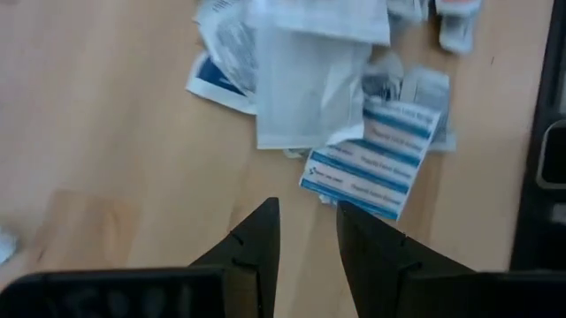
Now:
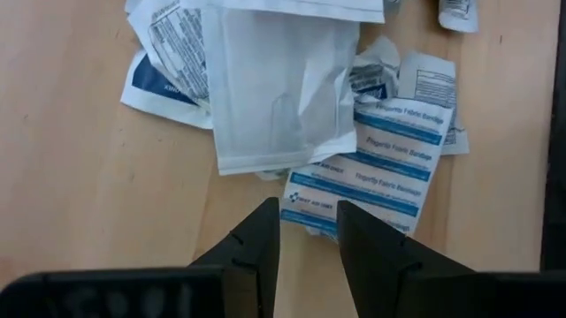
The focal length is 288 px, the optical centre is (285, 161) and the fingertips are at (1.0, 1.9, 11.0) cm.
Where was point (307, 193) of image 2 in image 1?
[322, 168]
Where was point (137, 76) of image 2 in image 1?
[200, 70]
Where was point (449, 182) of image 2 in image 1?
[438, 173]
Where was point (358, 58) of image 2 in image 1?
[370, 68]
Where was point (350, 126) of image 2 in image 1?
[359, 119]
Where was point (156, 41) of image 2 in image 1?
[218, 45]
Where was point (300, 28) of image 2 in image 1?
[326, 46]
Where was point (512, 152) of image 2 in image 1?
[494, 155]
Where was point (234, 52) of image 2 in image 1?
[277, 59]
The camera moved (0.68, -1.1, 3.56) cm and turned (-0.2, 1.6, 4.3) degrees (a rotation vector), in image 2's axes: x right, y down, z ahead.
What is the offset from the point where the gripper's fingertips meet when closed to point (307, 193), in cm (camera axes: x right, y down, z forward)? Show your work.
Match in image 1: (322, 168)
Lens distortion: small
Corrected for the turn = (322, 168) rotated by (0.2, -1.6, -4.3) degrees = (314, 164)
Parallax in y = 164 − 193 = -29 px
Pixels from centre = 164 − 161 = 3 px
Depth = (focal length × move down − pixels from centre × move ahead) ÷ parallax = (288 × (-1.1) − 3 × 3.56) ÷ (-29) = (-316.8 − 10.68) ÷ (-29) = -327.48 ÷ (-29) = 11.3 cm
Right of the camera = (x − centre x) × depth ÷ focal length = (307 − 285) × 11.3 ÷ 288 = 0.9 cm
Down from the camera = (y − centre y) × depth ÷ focal length = (193 − 161) × 11.3 ÷ 288 = 1.3 cm
From the fingertips = (right, down, depth) − fingertips = (0.9, 1.3, 11.3) − (1.0, 1.9, 11.0) = (-0.1, -0.6, 0.3) cm
Between the fingers? maybe
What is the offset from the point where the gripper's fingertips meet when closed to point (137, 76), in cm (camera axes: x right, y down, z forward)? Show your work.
Match in image 1: (200, 70)
Lens distortion: small
Corrected for the turn = (200, 70) rotated by (0.2, -1.6, -4.3) degrees = (184, 75)
Parallax in x = 184 − 137 = 47 px
Pixels from centre = 184 − 285 = -101 px
Depth = (focal length × move right − pixels from centre × move ahead) ÷ parallax = (288 × 0.68 − (-101) × 3.56) ÷ 47 = (195.84 − (-359.56)) ÷ 47 = 555.4 ÷ 47 = 11.8 cm
Right of the camera = (x − centre x) × depth ÷ focal length = (137 − 285) × 11.8 ÷ 288 = -6.1 cm
Down from the camera = (y − centre y) × depth ÷ focal length = (76 − 161) × 11.8 ÷ 288 = -3.5 cm
From the fingertips = (right, down, depth) − fingertips = (-6.1, -3.5, 11.8) − (1.0, 1.9, 11.0) = (-7.1, -5.4, 0.8) cm
Between the fingers? no
